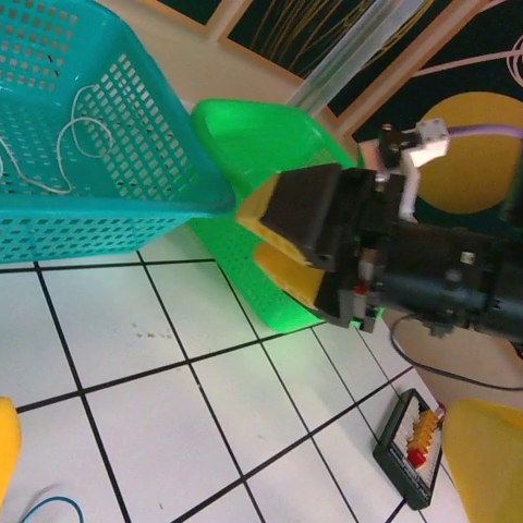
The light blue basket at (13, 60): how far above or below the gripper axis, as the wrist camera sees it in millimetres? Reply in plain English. In end-effector coordinates, the vertical delta from the gripper's pointing axis to the light blue basket is 65 millimetres up.
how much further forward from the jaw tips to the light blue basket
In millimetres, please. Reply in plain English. The along-axis distance from the fingertips to the light blue basket works out to 370 millimetres.
